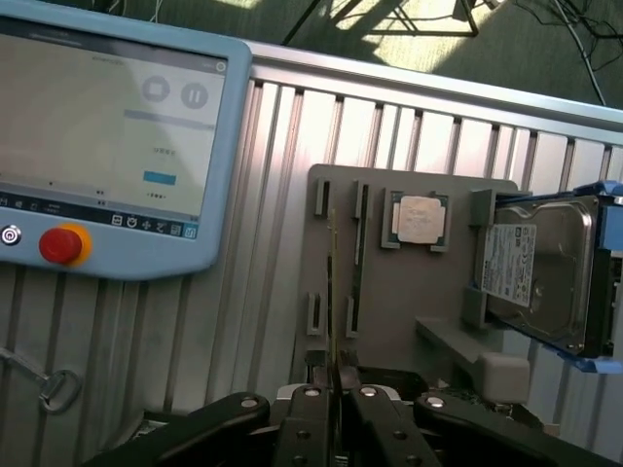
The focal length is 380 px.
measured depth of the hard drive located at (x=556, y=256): 255 millimeters.
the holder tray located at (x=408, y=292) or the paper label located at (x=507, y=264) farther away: The holder tray.
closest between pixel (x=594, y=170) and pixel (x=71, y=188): Pixel (x=71, y=188).
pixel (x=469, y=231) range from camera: 374 millimeters.
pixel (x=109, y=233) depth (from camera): 327 millimeters.
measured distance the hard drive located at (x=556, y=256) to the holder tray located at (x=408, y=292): 142 millimeters.
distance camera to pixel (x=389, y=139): 376 millimeters.
